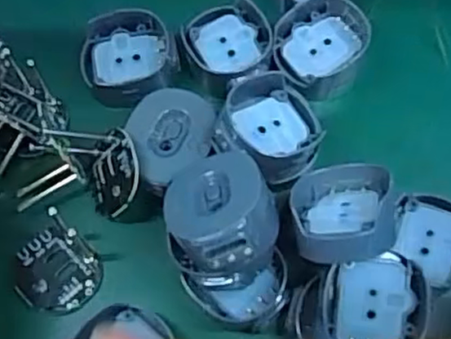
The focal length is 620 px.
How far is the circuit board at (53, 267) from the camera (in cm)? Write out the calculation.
Endpoints: (27, 241), (87, 303)
Real size ~ 2.4 cm
Apparent size = sqrt((87 - 27)**2 + (303 - 241)**2) = 86 px
Distance from the camera = focal length * real size / apparent size = 620 * 2.4 / 86 = 17.3 cm
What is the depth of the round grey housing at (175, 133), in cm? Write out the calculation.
Endpoints: (139, 166), (214, 107)
Real size ~ 2.7 cm
Apparent size = sqrt((214 - 139)**2 + (166 - 107)**2) = 95 px
Distance from the camera = focal length * real size / apparent size = 620 * 2.7 / 95 = 17.6 cm
